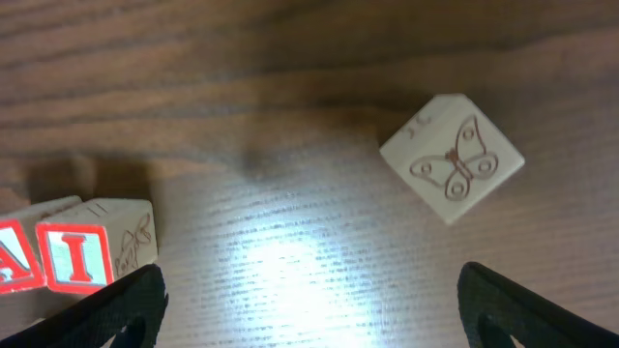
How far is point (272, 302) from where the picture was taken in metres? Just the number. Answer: 0.149
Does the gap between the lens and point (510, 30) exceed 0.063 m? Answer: Yep
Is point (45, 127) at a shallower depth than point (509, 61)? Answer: Nope
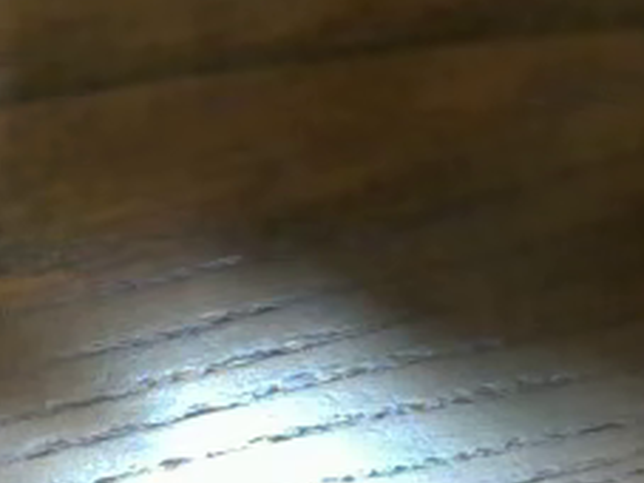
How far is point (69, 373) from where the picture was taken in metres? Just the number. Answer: 0.111
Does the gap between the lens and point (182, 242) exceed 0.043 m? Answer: Yep
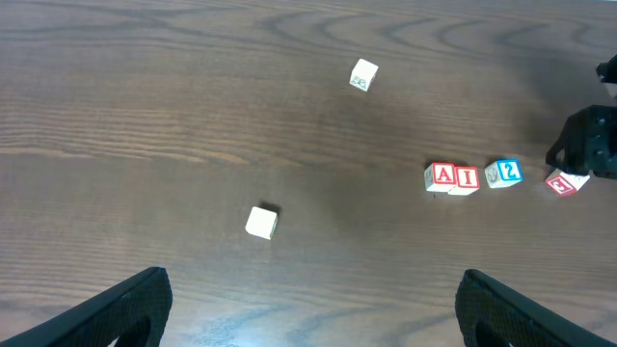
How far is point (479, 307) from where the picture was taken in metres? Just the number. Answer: 0.083
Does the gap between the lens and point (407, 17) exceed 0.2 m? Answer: Yep
